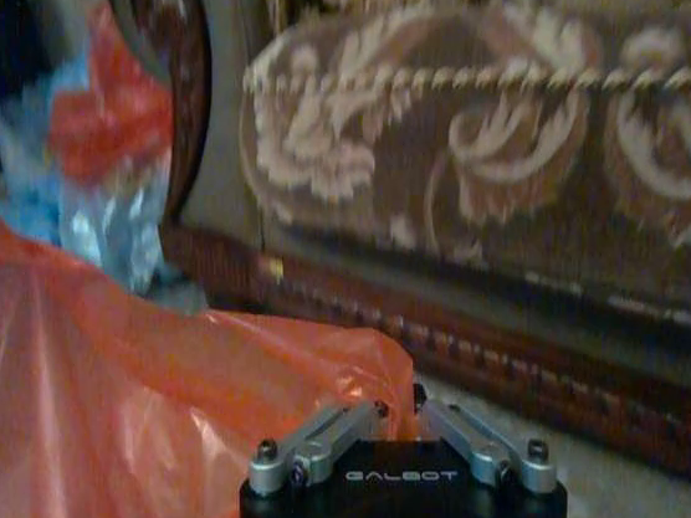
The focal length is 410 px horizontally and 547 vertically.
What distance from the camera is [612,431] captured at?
0.521m

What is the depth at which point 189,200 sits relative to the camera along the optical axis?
0.810m

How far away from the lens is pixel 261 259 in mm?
756

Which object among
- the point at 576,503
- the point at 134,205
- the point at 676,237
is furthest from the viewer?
the point at 134,205

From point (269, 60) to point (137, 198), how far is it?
50.2 centimetres

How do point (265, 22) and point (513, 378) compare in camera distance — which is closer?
point (513, 378)

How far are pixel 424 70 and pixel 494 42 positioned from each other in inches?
3.04

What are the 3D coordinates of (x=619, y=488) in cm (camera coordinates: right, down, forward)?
(40.2, 25.3, 56.4)

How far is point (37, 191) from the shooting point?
927 millimetres

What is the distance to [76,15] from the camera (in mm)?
1871

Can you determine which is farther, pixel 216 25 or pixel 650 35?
pixel 216 25

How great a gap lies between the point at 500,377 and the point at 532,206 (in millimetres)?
241

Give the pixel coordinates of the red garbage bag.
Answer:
(127, 391)

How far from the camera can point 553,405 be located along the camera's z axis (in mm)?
554

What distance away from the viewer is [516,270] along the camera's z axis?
44.3cm

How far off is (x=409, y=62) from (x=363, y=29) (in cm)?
8.3

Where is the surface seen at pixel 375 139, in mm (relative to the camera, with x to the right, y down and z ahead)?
(38, -109, 491)

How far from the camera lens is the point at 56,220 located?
0.900 metres
